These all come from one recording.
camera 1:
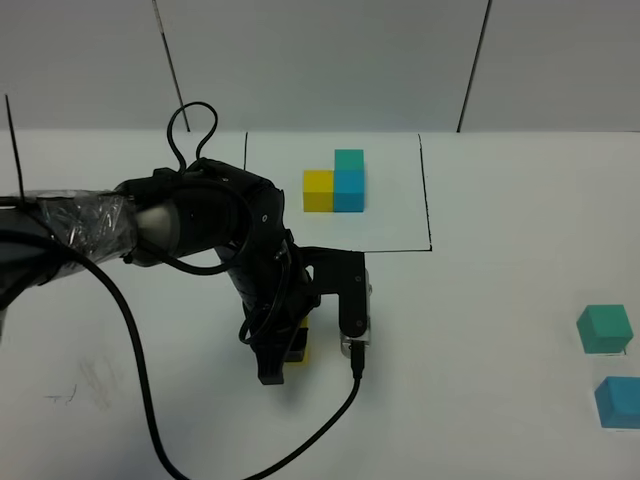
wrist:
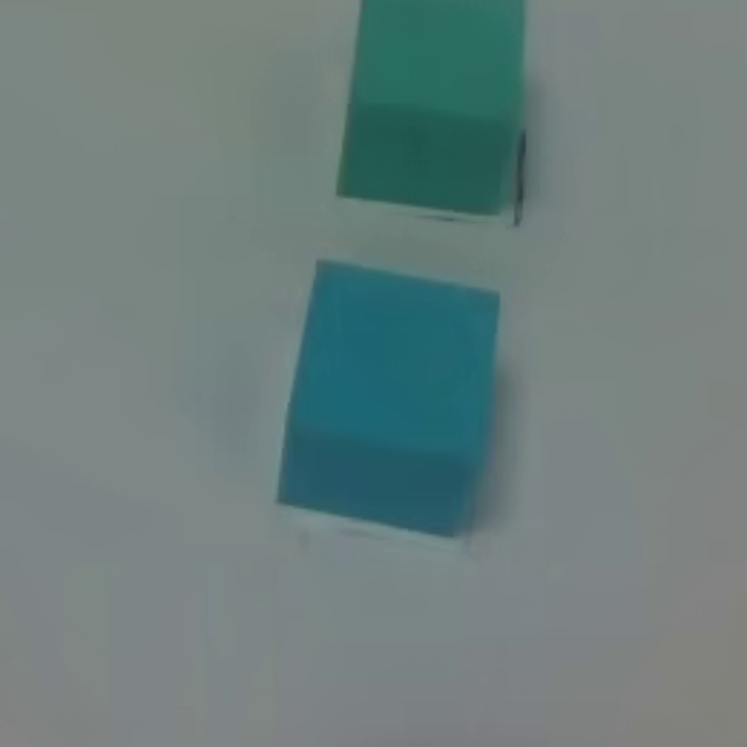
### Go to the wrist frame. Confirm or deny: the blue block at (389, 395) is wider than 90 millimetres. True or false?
false

